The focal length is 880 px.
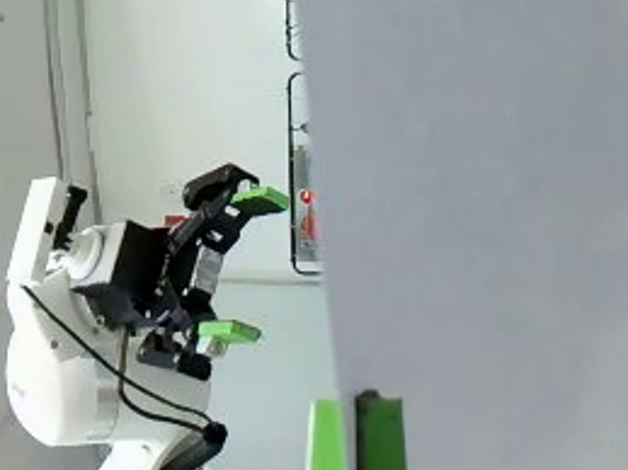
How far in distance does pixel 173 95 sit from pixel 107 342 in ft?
12.941

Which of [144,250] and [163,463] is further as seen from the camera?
[163,463]

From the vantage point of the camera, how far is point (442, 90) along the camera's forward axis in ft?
0.451

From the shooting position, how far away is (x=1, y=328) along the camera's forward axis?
142.25 inches

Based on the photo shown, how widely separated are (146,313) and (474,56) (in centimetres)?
50.9

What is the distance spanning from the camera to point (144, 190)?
15.339 ft

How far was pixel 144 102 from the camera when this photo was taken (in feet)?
14.810

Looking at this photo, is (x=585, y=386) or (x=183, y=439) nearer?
(x=585, y=386)

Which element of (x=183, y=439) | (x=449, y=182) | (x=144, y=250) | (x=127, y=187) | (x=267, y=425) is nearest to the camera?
(x=449, y=182)

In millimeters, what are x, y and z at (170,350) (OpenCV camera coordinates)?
(-99, 80, 597)

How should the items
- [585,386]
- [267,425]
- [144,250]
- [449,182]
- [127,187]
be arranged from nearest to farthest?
[449,182] < [585,386] < [144,250] < [127,187] < [267,425]

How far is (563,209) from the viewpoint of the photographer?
15.3 centimetres

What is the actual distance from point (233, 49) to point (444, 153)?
4.343 meters

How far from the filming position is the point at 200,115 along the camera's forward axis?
4.502m

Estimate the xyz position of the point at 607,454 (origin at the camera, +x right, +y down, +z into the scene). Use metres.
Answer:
(0.063, 0.048, 0.178)

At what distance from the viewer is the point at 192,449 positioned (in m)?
0.777

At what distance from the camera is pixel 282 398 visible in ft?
16.956

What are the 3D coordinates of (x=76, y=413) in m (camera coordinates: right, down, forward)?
(-0.195, 0.147, 0.694)

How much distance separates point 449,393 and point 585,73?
63 mm

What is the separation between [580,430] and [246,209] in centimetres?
43.6

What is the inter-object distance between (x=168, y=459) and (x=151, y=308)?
0.236 meters

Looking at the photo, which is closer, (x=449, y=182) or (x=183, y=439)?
(x=449, y=182)

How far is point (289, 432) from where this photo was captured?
5.232 metres
